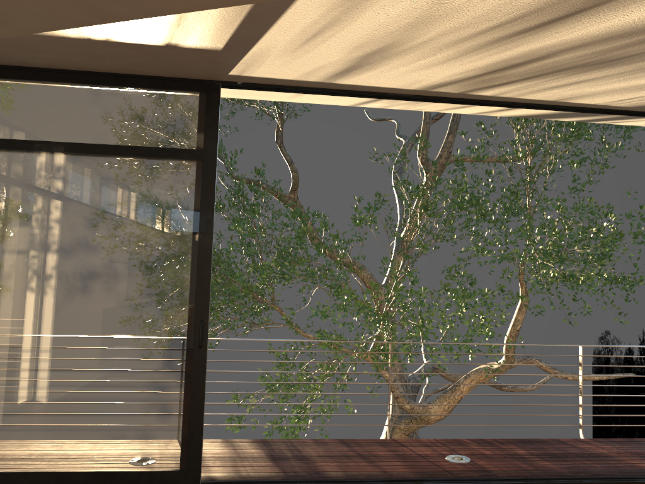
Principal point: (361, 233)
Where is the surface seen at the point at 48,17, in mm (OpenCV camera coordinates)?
(-1340, -925, 2389)

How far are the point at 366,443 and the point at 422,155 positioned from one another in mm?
8498

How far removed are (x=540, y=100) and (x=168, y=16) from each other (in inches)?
94.1

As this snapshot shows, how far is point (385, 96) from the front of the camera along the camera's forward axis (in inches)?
145

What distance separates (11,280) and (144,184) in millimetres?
942

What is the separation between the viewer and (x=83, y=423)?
327cm

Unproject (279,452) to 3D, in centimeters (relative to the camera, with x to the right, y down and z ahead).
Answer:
(-59, 158, 402)

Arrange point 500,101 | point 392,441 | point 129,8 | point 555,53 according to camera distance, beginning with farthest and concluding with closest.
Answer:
point 392,441
point 500,101
point 555,53
point 129,8

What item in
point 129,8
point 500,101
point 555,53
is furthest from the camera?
point 500,101

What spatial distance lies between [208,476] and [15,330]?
1.45 m

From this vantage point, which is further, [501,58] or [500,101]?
[500,101]

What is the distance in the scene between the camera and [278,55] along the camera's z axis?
276 centimetres

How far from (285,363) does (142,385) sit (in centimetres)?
507

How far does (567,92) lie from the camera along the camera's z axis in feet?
10.9

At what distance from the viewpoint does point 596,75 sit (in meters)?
2.85

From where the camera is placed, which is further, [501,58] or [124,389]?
[124,389]

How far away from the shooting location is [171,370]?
3.35 m

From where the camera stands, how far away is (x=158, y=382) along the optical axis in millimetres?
3334

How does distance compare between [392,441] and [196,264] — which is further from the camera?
[392,441]

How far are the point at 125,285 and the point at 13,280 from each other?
636 mm

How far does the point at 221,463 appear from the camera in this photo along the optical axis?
12.3ft

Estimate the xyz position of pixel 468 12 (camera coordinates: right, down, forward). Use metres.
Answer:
(0.38, -0.79, 1.99)

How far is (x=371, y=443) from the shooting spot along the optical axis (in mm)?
4305
